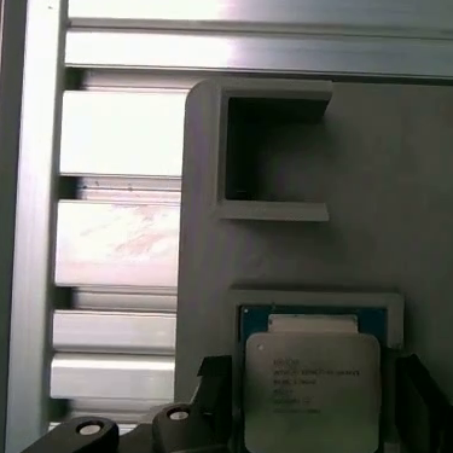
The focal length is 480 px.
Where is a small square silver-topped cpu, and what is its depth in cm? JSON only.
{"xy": [313, 384], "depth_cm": 15.0}
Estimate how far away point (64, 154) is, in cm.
17.4
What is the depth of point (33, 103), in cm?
17.4
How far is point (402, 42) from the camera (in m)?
0.177
